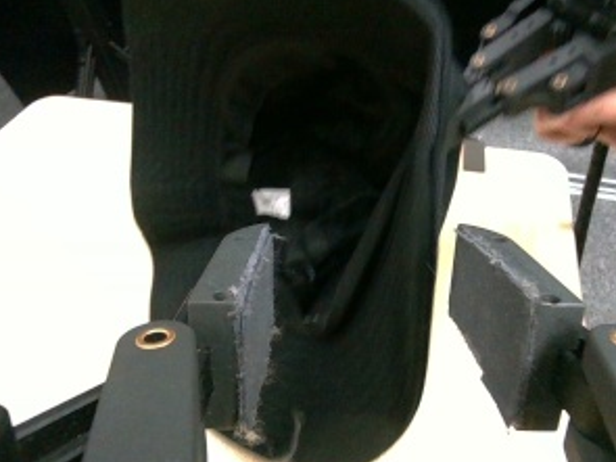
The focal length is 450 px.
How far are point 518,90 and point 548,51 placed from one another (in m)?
0.05

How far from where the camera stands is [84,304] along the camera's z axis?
1.159ft

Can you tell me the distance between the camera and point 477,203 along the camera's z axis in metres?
0.40

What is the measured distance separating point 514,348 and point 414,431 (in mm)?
224

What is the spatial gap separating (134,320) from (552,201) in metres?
0.36

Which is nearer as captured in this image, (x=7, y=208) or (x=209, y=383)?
(x=209, y=383)

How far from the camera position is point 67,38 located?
4.312 feet

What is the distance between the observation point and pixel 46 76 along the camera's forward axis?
1.37 meters

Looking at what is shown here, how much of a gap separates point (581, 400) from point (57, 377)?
335 mm

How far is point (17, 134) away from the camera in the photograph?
0.51 meters

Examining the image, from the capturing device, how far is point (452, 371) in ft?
0.97

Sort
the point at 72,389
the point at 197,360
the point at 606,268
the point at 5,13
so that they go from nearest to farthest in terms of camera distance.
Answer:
1. the point at 197,360
2. the point at 72,389
3. the point at 606,268
4. the point at 5,13

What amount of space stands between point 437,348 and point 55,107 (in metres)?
0.51

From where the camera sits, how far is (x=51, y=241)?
0.40 meters

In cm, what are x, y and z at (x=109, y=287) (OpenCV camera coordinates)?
(-15.7, 4.5, 36.2)

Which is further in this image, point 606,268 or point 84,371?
point 606,268

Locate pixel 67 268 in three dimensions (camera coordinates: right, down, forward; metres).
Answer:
(-0.198, 0.031, 0.378)

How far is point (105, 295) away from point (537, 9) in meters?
0.35

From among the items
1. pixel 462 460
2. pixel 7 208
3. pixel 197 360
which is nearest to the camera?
pixel 197 360

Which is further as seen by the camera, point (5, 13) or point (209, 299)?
point (5, 13)

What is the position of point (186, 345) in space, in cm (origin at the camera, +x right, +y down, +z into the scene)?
(-1.7, 1.7, 6.6)

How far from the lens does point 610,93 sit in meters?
0.22

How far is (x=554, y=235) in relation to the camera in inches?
14.46
